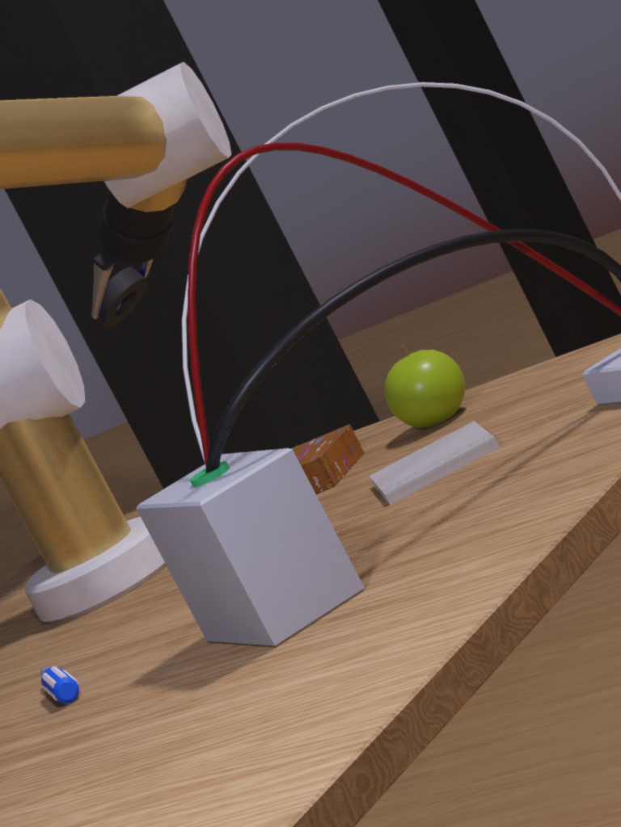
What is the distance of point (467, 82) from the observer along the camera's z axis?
171.22 inches

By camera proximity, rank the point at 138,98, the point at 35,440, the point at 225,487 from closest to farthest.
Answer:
the point at 225,487 < the point at 35,440 < the point at 138,98

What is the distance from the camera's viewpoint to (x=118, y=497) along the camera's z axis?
22.624 feet

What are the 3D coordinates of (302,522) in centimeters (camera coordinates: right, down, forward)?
(-0.6, 7.4, 182.9)

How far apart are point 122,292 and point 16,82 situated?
2216mm

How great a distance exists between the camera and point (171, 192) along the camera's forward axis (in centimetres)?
256.0

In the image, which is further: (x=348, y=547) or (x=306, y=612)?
(x=348, y=547)

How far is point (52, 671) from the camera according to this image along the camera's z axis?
199.0cm

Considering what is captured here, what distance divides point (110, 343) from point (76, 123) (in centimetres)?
263.4

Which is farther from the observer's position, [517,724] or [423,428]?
[517,724]

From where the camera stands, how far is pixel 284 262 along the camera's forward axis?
507.0 centimetres

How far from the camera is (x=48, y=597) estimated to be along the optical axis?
2239 millimetres

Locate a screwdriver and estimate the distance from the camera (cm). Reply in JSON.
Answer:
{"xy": [60, 684], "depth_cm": 195.1}

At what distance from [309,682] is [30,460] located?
0.599 metres

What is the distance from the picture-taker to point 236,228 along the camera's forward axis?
196.31 inches

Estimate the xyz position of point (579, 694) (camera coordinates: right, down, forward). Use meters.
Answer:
(0.358, 0.376, 3.616)

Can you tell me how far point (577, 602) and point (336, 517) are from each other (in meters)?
1.958

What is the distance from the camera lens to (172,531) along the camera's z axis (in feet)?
6.133
